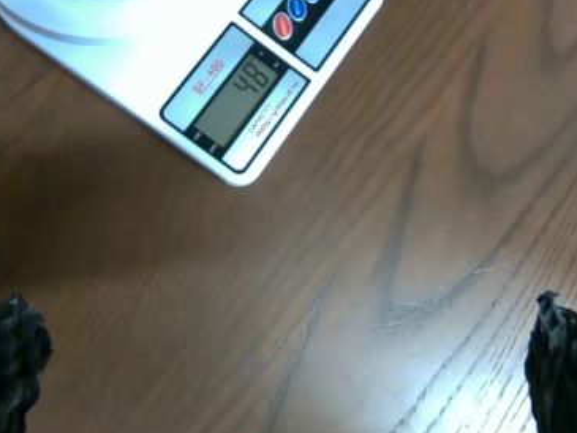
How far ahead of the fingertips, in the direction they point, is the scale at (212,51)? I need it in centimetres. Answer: 20.5 cm
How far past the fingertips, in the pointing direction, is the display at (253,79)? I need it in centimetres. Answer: 20.1 cm
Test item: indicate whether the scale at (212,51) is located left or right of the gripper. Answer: left
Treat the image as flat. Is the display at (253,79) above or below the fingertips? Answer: above
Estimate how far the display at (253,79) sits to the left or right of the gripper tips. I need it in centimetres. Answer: left by 2.1 cm
